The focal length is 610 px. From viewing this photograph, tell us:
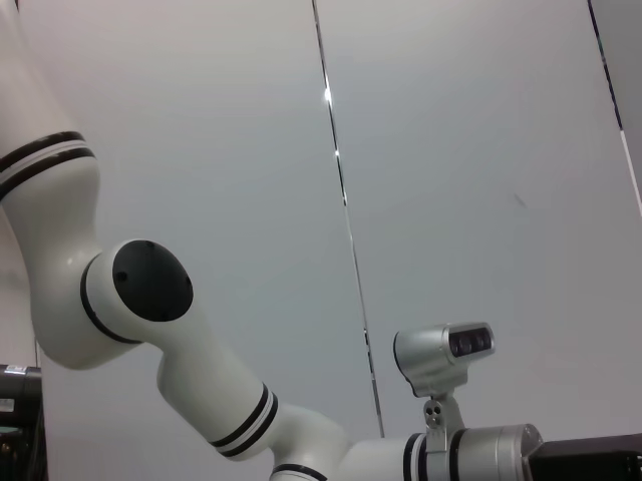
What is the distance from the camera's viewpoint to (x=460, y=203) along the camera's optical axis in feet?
2.700

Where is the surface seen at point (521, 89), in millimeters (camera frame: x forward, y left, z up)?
(863, -273, 215)

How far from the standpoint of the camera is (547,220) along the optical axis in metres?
0.824

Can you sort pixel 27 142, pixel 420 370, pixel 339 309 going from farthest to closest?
pixel 339 309
pixel 420 370
pixel 27 142

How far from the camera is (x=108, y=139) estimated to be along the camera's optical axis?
0.805m

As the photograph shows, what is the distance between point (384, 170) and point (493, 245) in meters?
0.176

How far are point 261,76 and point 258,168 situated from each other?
133 millimetres

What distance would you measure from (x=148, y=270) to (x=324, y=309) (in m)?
0.377

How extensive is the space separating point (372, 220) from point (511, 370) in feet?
0.856

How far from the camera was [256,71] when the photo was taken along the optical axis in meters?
0.843

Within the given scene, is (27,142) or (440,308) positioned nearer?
(27,142)

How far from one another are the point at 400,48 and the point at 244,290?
1.338ft

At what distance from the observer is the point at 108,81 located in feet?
2.698

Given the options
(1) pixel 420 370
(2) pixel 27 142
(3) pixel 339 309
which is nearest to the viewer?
(2) pixel 27 142

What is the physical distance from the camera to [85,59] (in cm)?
82.6

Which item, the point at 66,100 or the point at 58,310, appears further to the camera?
the point at 66,100

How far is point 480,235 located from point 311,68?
0.329 metres

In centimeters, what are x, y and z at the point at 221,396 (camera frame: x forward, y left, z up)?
(45.8, 8.0, -11.6)

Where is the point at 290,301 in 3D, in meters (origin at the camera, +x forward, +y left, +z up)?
(0.780, 0.048, -0.076)

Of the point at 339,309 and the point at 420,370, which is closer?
the point at 420,370

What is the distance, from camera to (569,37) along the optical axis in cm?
88.5

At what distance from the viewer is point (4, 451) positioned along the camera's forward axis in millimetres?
1525

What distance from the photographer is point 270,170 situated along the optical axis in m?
0.815
